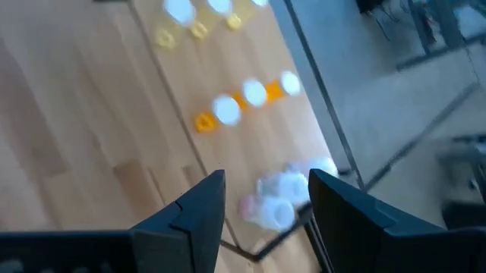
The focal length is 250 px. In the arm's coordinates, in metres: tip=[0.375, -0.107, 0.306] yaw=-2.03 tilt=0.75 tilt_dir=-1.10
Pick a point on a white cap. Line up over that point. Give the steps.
White cap: pixel (254, 88)
Where the gripper would land: (154, 186)
Error right in the image ≈ 0.054 m
Error up in the image ≈ 0.095 m
Image right, in the arm's axes = (cos(yaw), sin(yaw)) = (cos(-2.03), sin(-2.03)) = (-0.443, -0.896)
Image up, in the arm's axes = (-sin(yaw), cos(yaw)) = (0.896, -0.443)
Move = error right × image right + error up × image up = 0.054 × (-0.443, -0.896) + 0.095 × (0.896, -0.443) = (0.061, -0.090) m
New position = tip + move = (0.375, -0.107) + (0.061, -0.090) = (0.436, -0.197) m
Length of the move = √(0.061² + (-0.090)²) = 0.109 m
Already lined up (within 0.02 m)? 0.109 ≥ 0.02, so no
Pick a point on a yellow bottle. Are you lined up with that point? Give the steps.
Yellow bottle: pixel (235, 22)
Where the gripper would land: (154, 186)
Error right in the image ≈ 0.055 m
Error up in the image ≈ 0.205 m
Image right, in the arm's axes = (cos(yaw), sin(yaw)) = (cos(-2.03), sin(-2.03)) = (-0.443, -0.896)
Image up, in the arm's axes = (-sin(yaw), cos(yaw)) = (0.896, -0.443)
Move = error right × image right + error up × image up = 0.055 × (-0.443, -0.896) + 0.205 × (0.896, -0.443) = (0.159, -0.140) m
New position = tip + move = (0.375, -0.107) + (0.159, -0.140) = (0.534, -0.247) m
Length of the move = √(0.159² + (-0.140)²) = 0.212 m
Lined up (within 0.02 m)? 0.212 ≥ 0.02, so no
